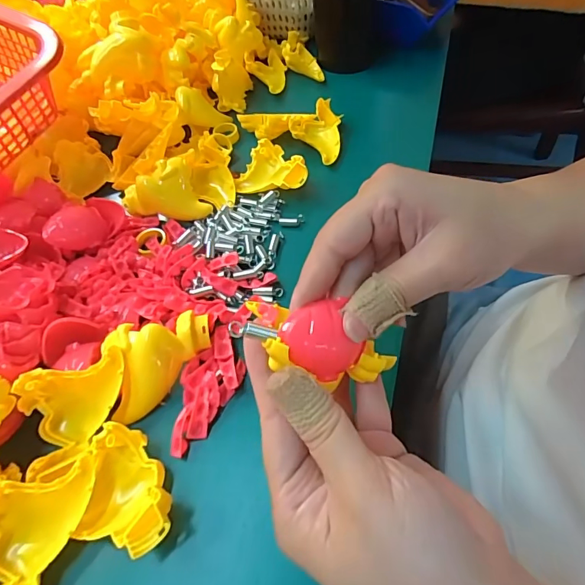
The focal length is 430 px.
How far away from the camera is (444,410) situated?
1.168 feet

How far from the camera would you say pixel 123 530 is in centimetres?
25.6

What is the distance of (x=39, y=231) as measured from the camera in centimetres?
35.1

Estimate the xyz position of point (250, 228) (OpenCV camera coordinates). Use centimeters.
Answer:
(-3.4, -5.8, 36.0)

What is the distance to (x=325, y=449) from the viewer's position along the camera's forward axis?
189 mm

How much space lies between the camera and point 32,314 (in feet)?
0.966

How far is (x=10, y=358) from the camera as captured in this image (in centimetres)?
29.1

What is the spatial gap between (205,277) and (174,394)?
0.081 metres

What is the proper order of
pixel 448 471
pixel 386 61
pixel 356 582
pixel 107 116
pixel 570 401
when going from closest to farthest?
pixel 356 582 → pixel 570 401 → pixel 448 471 → pixel 107 116 → pixel 386 61

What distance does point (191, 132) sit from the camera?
42.6 cm

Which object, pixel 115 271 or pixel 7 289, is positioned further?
pixel 115 271

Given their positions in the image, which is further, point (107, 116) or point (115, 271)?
point (107, 116)

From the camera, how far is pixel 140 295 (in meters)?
0.333

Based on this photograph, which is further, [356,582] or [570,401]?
[570,401]

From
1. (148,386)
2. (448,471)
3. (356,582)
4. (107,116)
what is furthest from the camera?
(107,116)

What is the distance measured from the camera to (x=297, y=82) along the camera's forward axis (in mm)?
474

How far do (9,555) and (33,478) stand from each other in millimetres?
35

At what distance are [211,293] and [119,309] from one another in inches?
2.57

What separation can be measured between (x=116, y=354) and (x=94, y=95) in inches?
10.71

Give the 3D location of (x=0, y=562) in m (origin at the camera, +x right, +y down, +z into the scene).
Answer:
(-0.147, 0.131, 0.267)

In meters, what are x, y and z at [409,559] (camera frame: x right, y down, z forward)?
(0.043, 0.090, 0.168)

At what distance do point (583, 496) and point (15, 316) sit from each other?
13.44 inches
